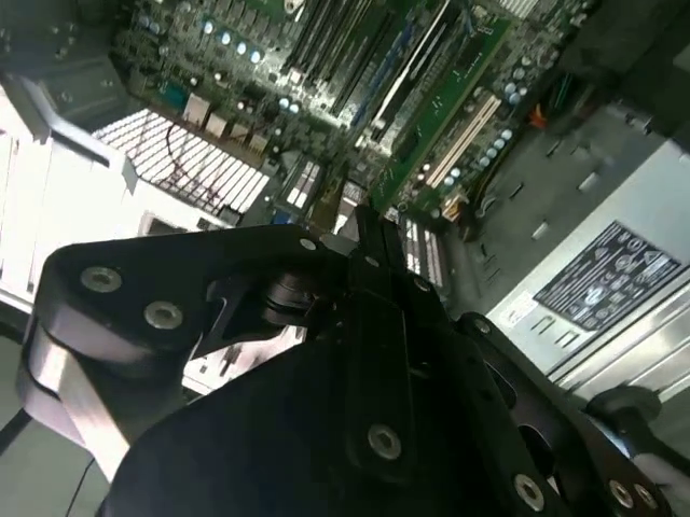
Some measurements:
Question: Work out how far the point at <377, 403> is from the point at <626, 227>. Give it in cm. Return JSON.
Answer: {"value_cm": 22.0}

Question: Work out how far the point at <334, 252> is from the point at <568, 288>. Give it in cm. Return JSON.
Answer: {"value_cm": 18.8}

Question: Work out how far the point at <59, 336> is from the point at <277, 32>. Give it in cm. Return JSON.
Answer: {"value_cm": 31.7}

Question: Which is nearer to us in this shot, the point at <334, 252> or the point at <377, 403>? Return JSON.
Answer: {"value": "point at <377, 403>"}

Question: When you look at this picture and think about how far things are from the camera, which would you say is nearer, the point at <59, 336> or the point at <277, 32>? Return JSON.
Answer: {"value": "point at <59, 336>"}

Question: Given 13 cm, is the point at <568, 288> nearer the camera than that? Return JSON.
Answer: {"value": false}

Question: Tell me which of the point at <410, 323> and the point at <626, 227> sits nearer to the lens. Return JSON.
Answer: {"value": "point at <410, 323>"}

